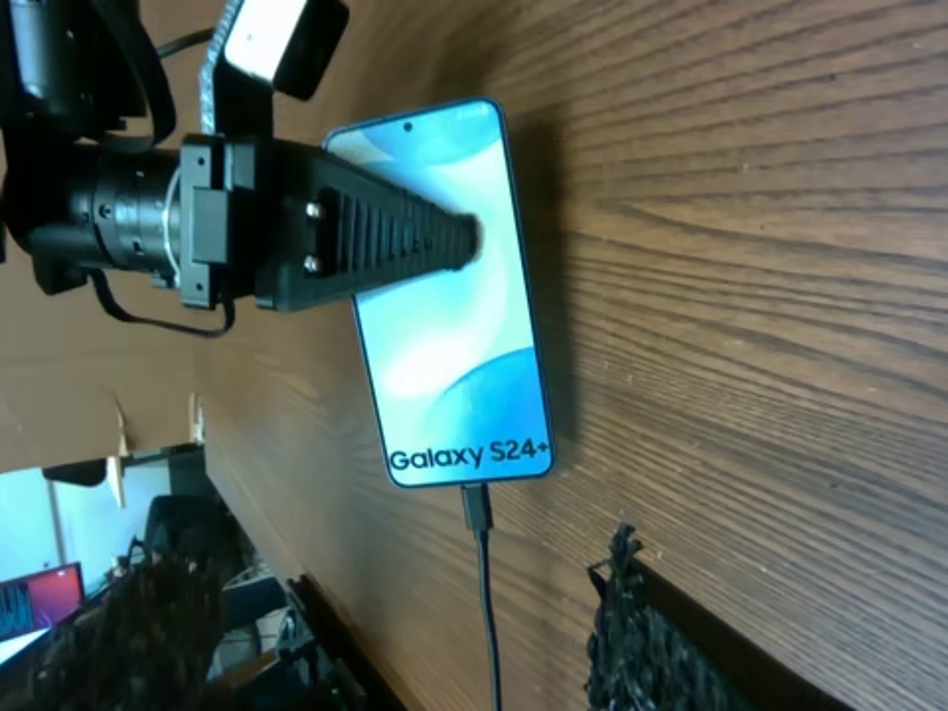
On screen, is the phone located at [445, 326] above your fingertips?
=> yes
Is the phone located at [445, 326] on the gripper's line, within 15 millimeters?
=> no
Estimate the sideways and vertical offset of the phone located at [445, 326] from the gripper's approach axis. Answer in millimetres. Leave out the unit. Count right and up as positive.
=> [15, -29]
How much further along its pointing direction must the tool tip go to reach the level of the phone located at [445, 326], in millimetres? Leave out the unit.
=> 173
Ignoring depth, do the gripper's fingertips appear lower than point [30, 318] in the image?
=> yes
